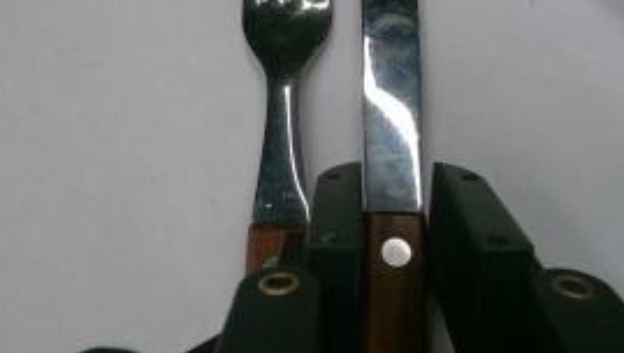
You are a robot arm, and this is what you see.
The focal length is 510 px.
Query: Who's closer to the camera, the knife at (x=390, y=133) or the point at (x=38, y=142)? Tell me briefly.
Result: Going with the knife at (x=390, y=133).
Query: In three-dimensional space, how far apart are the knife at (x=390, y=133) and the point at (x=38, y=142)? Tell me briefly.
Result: About 3.4 in apart.
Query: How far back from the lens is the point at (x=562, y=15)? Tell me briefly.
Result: 5.1 in, roughly.
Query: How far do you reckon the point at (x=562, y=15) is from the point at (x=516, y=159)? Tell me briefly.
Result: Somewhere around 1.8 in.
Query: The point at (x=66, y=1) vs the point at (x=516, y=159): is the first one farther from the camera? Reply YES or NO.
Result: YES.
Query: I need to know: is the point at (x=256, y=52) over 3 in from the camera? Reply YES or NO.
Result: YES.
